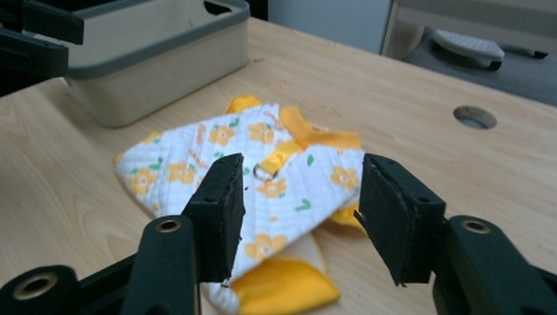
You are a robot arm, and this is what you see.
pixel [465, 143]-pixel [311, 181] closer to camera: pixel [311, 181]
pixel [308, 26] camera distance: 1556 millimetres
distance from camera to pixel [544, 93]: 1307 millimetres
pixel [427, 181] camera distance: 284 millimetres
camera depth of pixel [499, 235]: 62 millimetres
d(pixel [509, 243], pixel [499, 235]): 3 millimetres
pixel [509, 243] depth (from camera): 60 millimetres
